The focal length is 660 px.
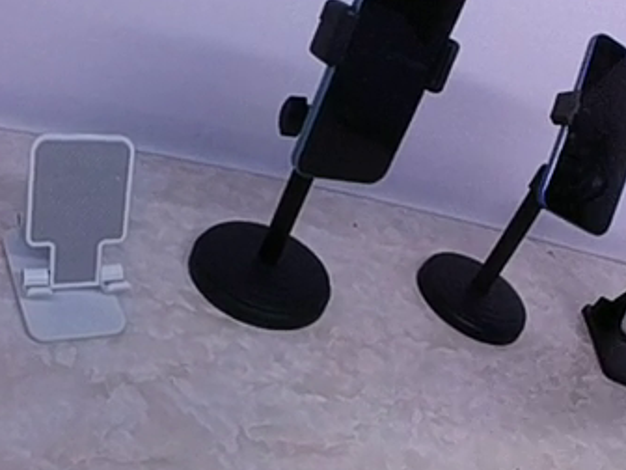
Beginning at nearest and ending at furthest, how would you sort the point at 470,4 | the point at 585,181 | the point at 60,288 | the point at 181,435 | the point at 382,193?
the point at 181,435 < the point at 60,288 < the point at 585,181 < the point at 470,4 < the point at 382,193

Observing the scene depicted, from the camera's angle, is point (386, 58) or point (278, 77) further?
point (278, 77)

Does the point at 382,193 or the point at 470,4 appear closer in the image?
the point at 470,4

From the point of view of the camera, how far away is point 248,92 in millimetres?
629

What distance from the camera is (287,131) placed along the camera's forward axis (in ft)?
1.401

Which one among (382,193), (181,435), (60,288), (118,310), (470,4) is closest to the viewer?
(181,435)

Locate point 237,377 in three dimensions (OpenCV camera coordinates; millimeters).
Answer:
(-48, 92, 416)

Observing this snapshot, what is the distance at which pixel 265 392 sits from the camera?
0.416m

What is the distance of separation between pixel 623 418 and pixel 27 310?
51.4 centimetres

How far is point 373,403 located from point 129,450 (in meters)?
0.179

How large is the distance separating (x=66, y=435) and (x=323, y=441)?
0.160m

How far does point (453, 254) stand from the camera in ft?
2.111

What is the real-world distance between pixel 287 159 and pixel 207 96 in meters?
0.114

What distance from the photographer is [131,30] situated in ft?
1.851

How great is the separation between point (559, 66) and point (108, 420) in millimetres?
594

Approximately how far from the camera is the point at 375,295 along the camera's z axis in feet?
1.829

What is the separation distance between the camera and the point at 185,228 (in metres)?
0.533

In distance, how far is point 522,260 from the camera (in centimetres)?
73.1

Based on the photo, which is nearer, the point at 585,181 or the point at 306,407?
the point at 306,407

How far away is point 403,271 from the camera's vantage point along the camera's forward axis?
1.984ft

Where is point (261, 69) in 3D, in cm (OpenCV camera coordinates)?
(-4.7, -15.9, 62.0)

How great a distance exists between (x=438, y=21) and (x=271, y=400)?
0.837ft

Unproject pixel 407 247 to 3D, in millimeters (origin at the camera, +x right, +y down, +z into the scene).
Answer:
(93, 11, 647)
